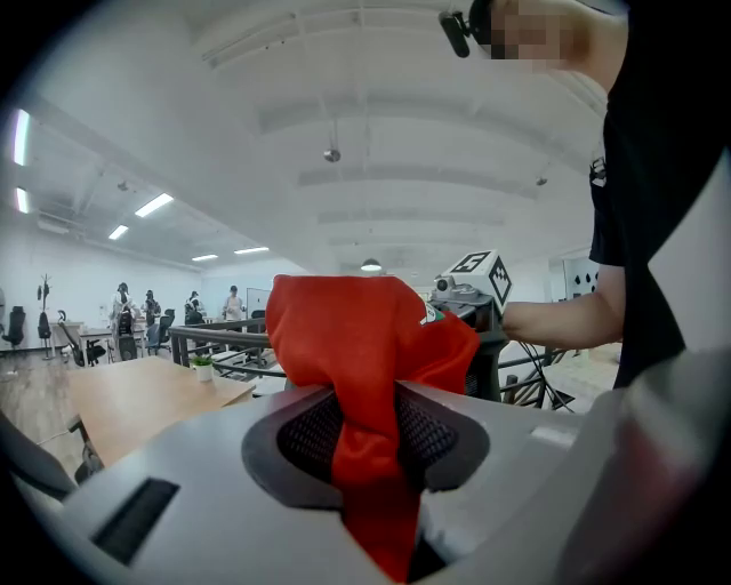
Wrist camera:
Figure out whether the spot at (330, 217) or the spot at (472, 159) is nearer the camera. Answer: the spot at (472, 159)
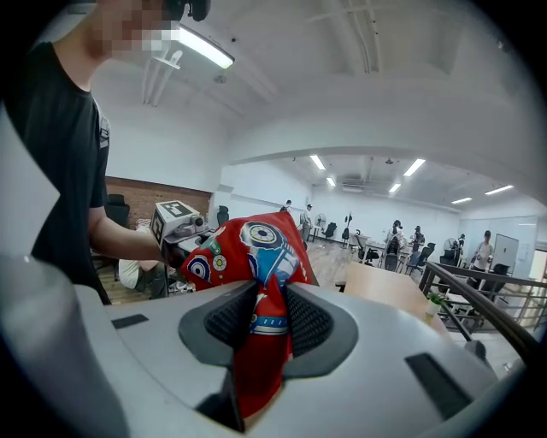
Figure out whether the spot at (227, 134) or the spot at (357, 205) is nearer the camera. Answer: the spot at (227, 134)
